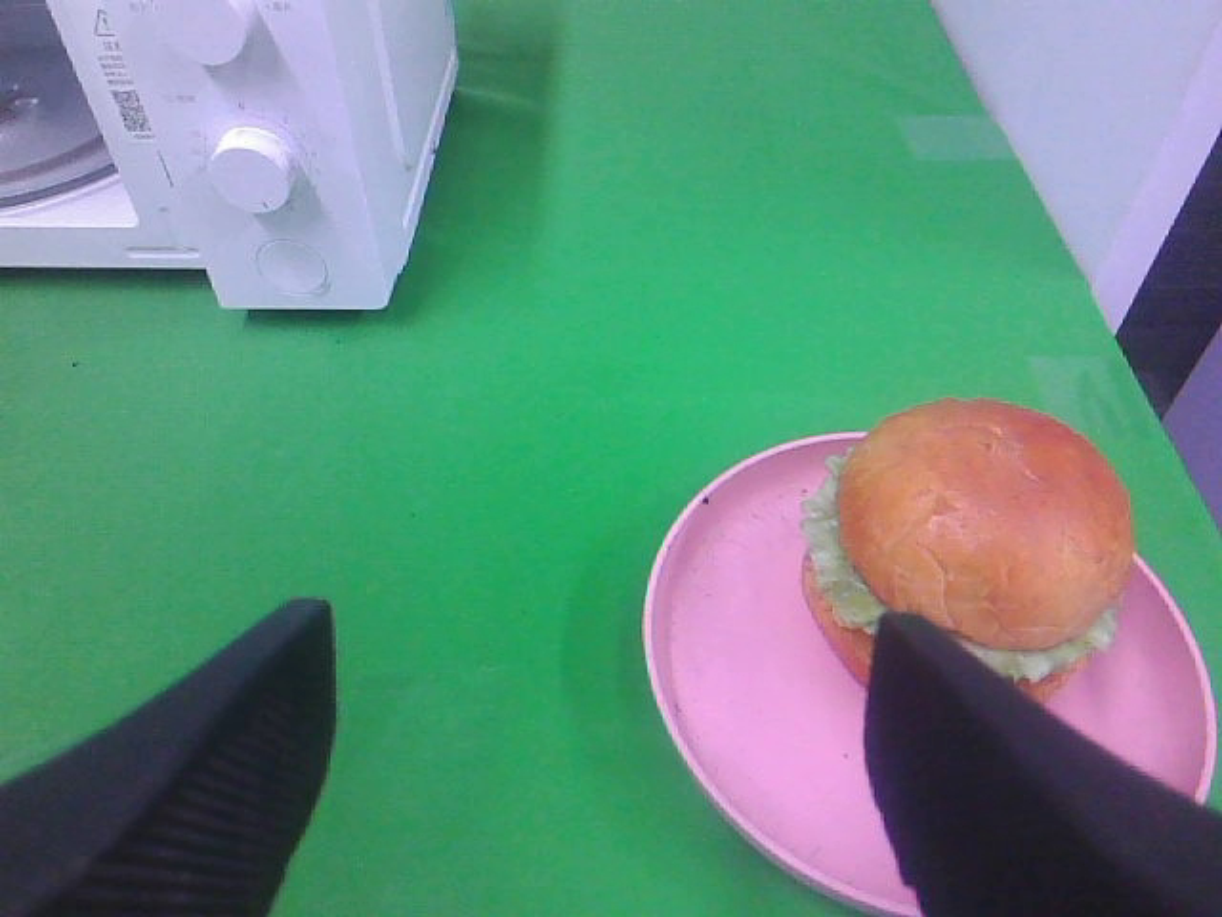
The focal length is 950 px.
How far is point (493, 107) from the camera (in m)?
0.694
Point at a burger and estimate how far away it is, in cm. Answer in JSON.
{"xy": [978, 516], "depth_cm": 31.9}
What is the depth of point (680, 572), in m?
0.405
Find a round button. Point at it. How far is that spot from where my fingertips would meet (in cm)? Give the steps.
Where the fingertips would meet: at (613, 670), depth ≈ 12.0 cm
Round button: at (291, 266), depth ≈ 49.6 cm
Forward = object depth - fingertip depth = 49.6 - 12.0 = 37.6 cm
Right of the fingertips ≈ -16.6 cm
Down from the fingertips ≈ -11.2 cm
Distance = sqrt(forward^2 + right^2 + down^2) = sqrt(37.6^2 + (-16.6)^2 + (-11.2)^2) = 42.6 cm
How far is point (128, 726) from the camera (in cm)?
8.4
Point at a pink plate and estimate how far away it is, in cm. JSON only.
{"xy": [760, 707], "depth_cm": 37.2}
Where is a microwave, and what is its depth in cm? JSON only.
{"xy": [249, 142], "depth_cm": 43.3}
